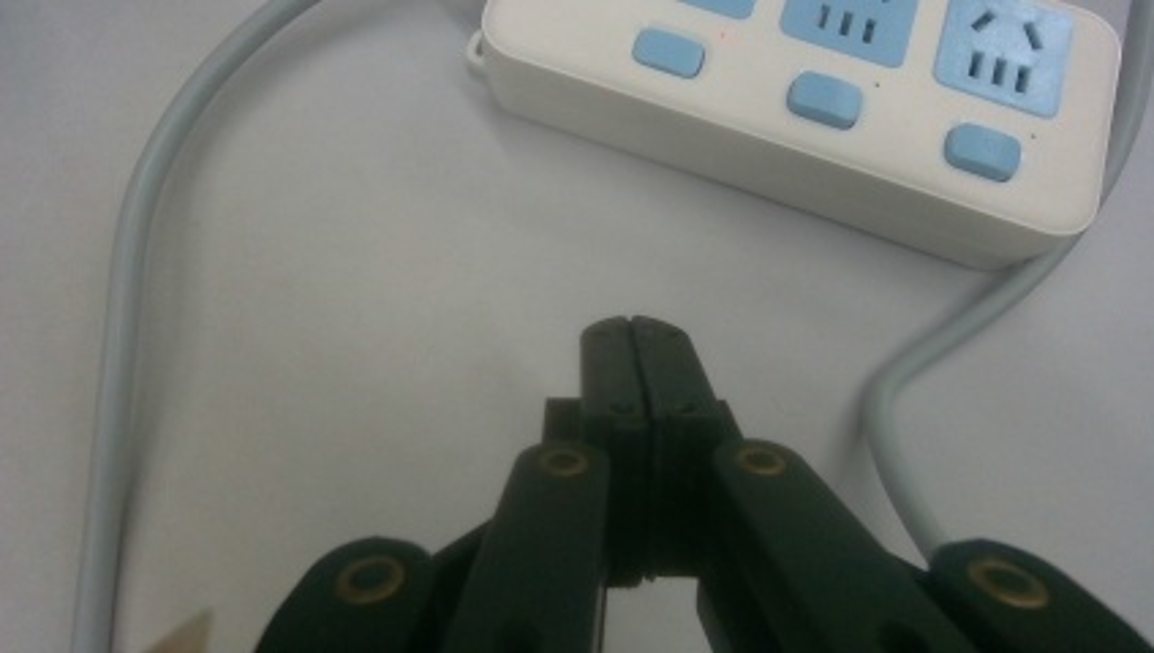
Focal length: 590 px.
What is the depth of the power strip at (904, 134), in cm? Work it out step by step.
Actual size ≈ 13.9 cm
Edge pixels: (581, 134), (1106, 134)
Size in pixels = 1106 − 581 = 525 px
Distance = focal length × actual size / size in pixels = 590 × 13.9 / 525 = 15.6 cm
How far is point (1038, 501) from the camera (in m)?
0.162
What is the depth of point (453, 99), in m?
0.182
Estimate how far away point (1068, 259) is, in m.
0.178
